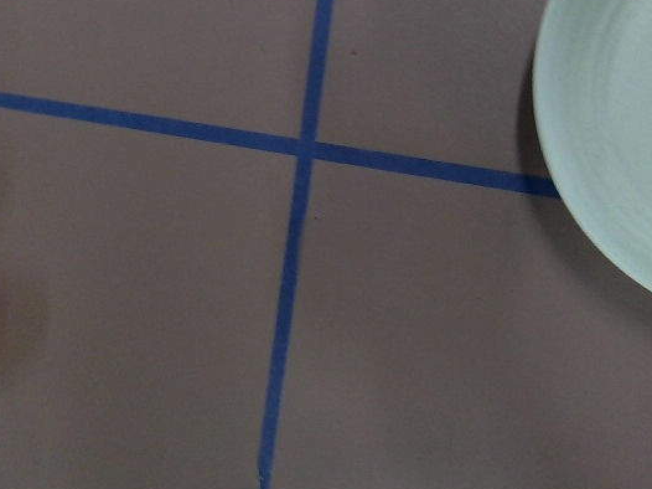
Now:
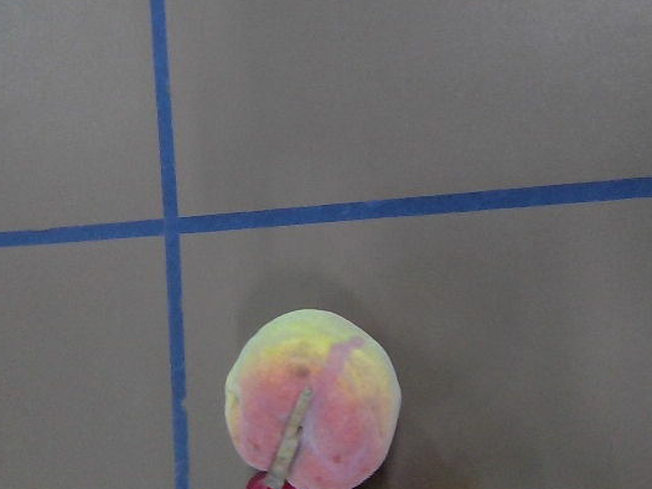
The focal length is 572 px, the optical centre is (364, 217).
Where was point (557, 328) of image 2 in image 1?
[36, 210]
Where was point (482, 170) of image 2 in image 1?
[6, 79]
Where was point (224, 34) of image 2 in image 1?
out of view
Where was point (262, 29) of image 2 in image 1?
out of view
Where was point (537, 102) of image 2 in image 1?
[50, 34]
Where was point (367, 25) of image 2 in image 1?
out of view
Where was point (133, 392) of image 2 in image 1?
out of view
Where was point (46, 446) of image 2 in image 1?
out of view
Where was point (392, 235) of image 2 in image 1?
out of view
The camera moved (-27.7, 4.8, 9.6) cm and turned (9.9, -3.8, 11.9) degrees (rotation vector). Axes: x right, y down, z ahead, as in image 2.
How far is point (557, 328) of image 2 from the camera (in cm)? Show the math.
Same point in image 1: (36, 210)
Lens distortion: small
Without the rotation = (36, 210) rotated by (-9.9, 3.8, -11.9) degrees = (93, 371)
Disparity in x = 93 - 557 = -464 px
Pixels from centre = 93 - 364 = -271 px
Depth = (focal length * move right - pixels from centre * move ahead) / disparity = (572 * (-27.7) - (-271) * 9.6) / (-464) = (-15844.4 - (-2601.6)) / (-464) = -13242.8 / (-464) = 28.5 cm
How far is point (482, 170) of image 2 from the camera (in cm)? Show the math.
Same point in image 1: (6, 79)
Lens distortion: small
Without the rotation = (6, 79) rotated by (-9.9, 3.8, -11.9) degrees = (52, 251)
Disparity in x = 52 - 482 = -430 px
Pixels from centre = 52 - 364 = -312 px
Depth = (focal length * move right - pixels from centre * move ahead) / disparity = (572 * (-27.7) - (-312) * 9.6) / (-430) = (-15844.4 - (-2995.2)) / (-430) = -12849.2 / (-430) = 29.9 cm
